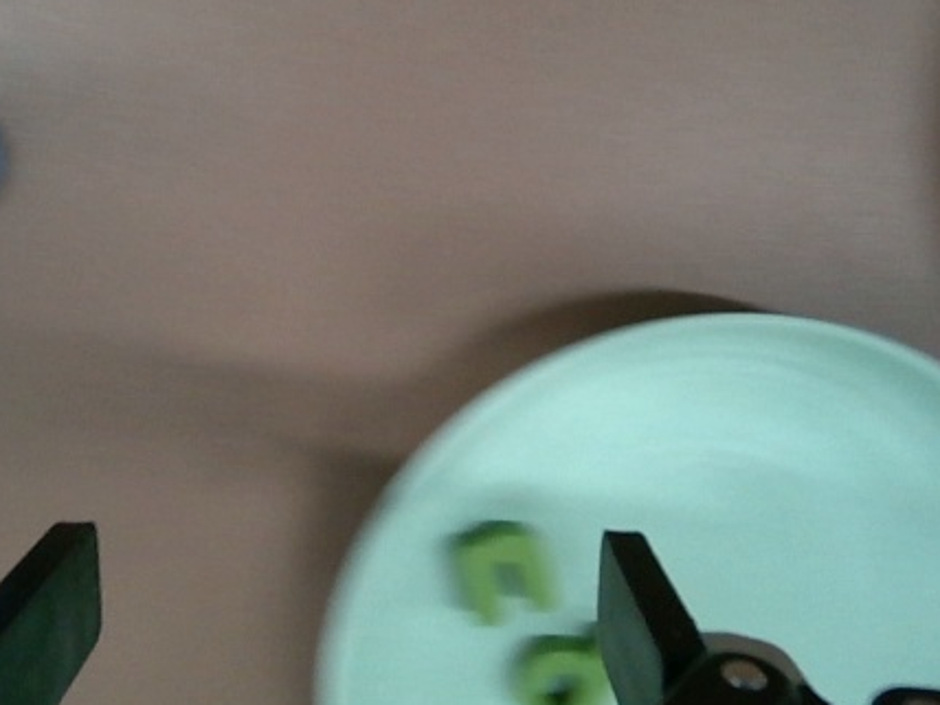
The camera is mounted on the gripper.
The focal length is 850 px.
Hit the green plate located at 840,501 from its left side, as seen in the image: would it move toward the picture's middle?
No.
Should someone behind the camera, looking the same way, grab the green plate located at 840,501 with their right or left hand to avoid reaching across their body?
Right.
